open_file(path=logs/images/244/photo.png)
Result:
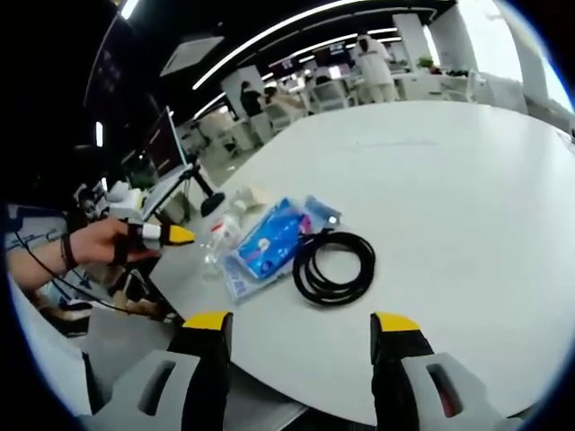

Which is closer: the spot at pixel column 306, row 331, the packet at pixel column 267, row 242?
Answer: The spot at pixel column 306, row 331.
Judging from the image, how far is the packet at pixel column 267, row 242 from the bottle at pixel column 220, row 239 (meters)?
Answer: Roughly 0.11 m.
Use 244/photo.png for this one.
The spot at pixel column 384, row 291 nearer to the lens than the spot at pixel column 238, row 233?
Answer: Yep.
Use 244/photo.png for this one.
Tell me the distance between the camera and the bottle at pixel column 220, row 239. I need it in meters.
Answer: Roughly 0.35 m.
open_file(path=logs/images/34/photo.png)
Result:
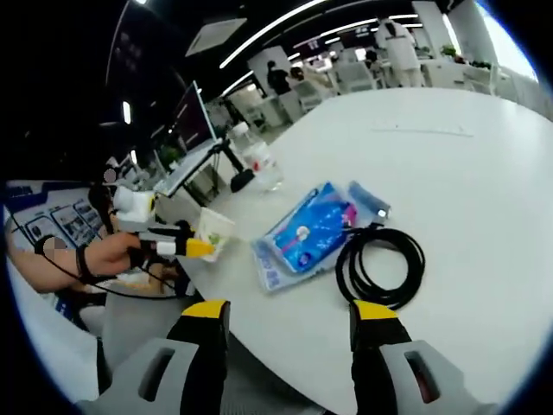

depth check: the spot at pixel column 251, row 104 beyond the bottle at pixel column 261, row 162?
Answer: Yep.
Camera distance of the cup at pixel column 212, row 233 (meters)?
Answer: Roughly 0.29 m.
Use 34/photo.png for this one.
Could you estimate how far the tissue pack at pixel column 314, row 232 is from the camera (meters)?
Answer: Roughly 0.26 m.
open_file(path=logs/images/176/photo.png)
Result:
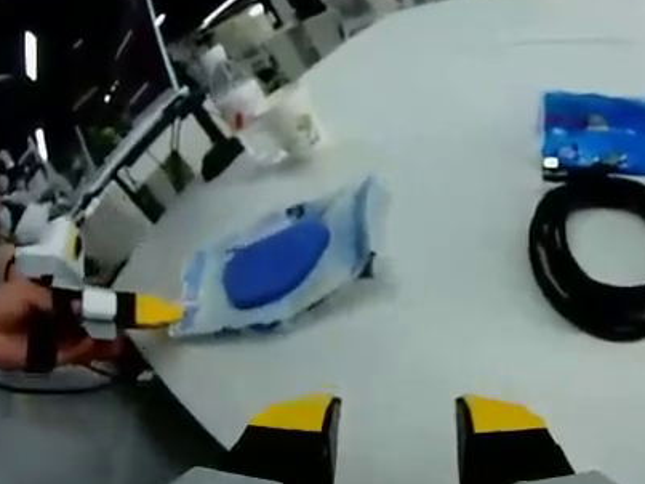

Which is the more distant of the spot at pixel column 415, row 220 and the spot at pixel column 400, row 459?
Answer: The spot at pixel column 415, row 220.
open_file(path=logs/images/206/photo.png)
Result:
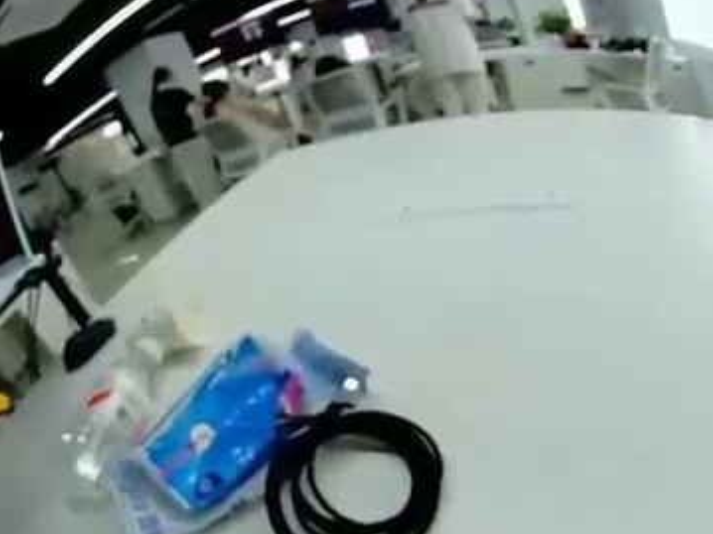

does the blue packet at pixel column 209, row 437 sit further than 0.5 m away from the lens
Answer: Nope.
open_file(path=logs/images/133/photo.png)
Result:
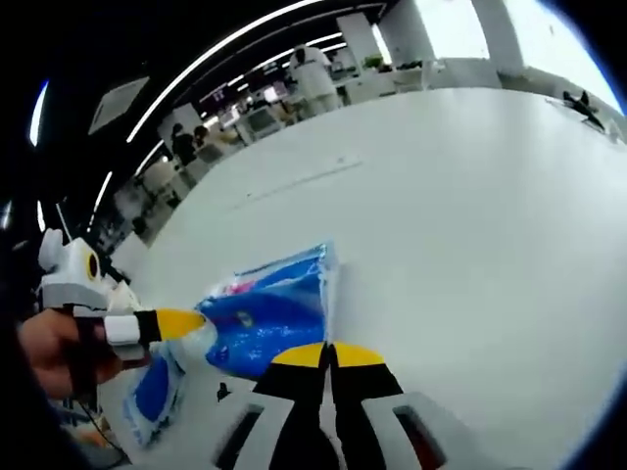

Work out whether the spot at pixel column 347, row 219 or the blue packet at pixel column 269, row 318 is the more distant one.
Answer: The spot at pixel column 347, row 219.
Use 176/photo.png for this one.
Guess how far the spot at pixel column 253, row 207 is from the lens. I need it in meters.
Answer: Roughly 0.39 m.
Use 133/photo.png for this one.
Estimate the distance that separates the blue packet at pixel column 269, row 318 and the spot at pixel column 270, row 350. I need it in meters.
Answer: Roughly 0.02 m.
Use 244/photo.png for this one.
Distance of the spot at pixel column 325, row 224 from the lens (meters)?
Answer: Roughly 0.28 m.
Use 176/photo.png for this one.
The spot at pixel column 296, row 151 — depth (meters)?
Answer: Roughly 0.39 m.
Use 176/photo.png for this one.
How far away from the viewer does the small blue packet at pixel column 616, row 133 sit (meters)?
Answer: Roughly 0.17 m.
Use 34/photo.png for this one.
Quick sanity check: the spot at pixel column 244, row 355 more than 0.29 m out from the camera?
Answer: Nope.
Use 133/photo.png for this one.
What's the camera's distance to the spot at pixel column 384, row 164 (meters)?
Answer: Roughly 0.28 m.
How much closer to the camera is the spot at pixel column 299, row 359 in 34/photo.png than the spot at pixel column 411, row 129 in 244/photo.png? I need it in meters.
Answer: 0.30 m.
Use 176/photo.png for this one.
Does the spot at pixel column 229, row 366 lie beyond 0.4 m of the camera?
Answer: Nope.
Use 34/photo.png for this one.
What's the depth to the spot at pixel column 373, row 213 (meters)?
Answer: Roughly 0.24 m.
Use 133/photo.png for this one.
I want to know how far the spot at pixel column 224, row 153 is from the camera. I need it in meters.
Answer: Roughly 2.26 m.
